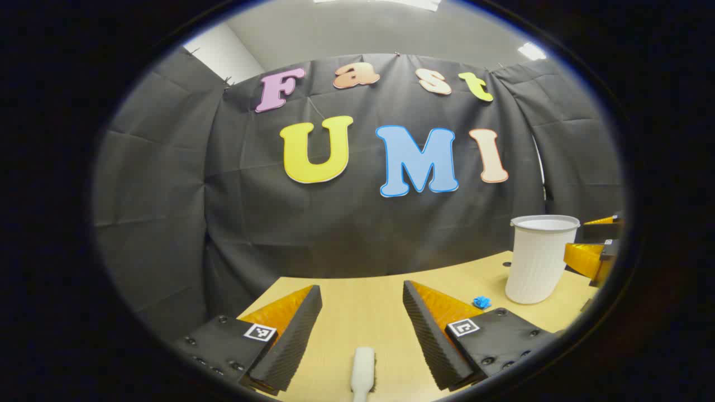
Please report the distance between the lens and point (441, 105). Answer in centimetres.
63.2 centimetres
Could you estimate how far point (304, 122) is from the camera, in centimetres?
65.1 centimetres
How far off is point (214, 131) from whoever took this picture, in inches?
25.7 inches
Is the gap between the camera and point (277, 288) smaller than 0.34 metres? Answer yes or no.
no
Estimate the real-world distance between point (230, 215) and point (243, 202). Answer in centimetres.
10.5 centimetres
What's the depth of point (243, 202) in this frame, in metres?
0.660 metres
